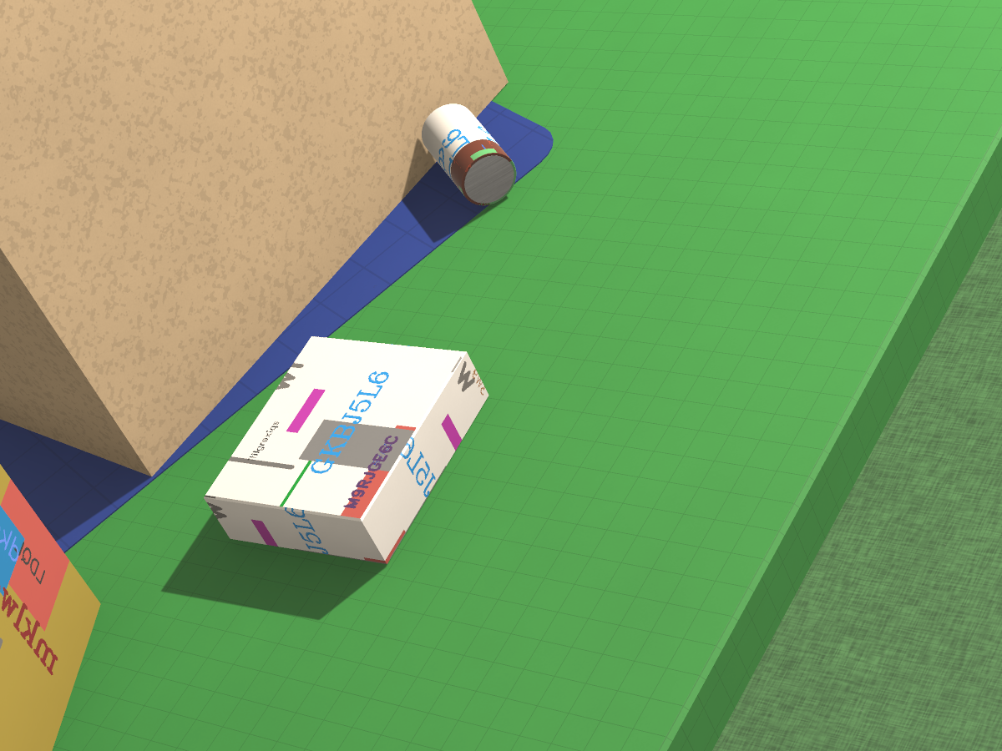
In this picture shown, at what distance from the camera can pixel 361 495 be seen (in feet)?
3.06

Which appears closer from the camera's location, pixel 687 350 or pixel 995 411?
pixel 687 350

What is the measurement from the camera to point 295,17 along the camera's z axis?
40.53 inches

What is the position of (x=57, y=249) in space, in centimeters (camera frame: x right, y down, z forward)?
(-17.5, -5.0, 96.2)

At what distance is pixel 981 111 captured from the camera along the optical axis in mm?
1003

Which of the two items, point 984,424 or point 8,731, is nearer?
point 8,731

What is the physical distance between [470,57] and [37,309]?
0.26 m

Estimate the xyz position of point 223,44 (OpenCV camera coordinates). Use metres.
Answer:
(-0.114, -0.136, 1.003)

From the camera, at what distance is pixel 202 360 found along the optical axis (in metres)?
1.03

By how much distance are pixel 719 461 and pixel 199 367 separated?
0.24m

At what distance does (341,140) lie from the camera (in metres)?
1.07

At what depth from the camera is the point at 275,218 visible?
1047 mm

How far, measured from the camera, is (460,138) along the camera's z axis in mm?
1074

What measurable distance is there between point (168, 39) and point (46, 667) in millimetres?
255

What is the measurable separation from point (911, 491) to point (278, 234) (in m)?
0.93

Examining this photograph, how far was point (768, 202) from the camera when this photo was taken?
101.1 centimetres

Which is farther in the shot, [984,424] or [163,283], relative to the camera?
[984,424]

